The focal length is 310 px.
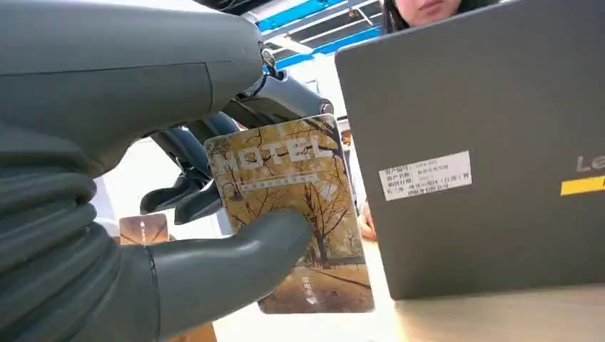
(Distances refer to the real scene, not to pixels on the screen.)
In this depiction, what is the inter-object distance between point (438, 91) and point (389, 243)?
0.126 metres

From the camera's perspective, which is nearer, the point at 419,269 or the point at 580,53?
the point at 580,53

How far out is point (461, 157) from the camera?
21.5 centimetres

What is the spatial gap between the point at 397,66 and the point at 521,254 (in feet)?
0.576

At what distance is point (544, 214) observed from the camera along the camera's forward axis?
0.724 feet

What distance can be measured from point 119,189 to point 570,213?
1.914 feet

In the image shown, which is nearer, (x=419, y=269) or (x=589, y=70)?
(x=589, y=70)

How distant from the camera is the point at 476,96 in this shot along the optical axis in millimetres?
198

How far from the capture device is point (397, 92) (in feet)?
0.670

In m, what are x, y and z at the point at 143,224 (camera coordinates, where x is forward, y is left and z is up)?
(0.226, 0.122, -0.039)

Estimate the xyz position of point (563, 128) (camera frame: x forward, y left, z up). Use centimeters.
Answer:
(19.6, -16.6, 2.9)

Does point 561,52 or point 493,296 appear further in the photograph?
point 493,296

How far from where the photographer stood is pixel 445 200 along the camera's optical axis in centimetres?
23.0

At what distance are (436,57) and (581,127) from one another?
0.342 feet

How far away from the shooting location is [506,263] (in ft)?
0.789

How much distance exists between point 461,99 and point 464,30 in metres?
0.042

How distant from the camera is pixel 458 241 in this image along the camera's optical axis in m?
0.241

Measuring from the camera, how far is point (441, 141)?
0.213m

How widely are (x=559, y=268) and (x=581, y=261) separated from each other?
0.57 inches

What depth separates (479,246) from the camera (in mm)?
239

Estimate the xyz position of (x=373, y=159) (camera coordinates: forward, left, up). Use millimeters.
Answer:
(228, -49, 10)
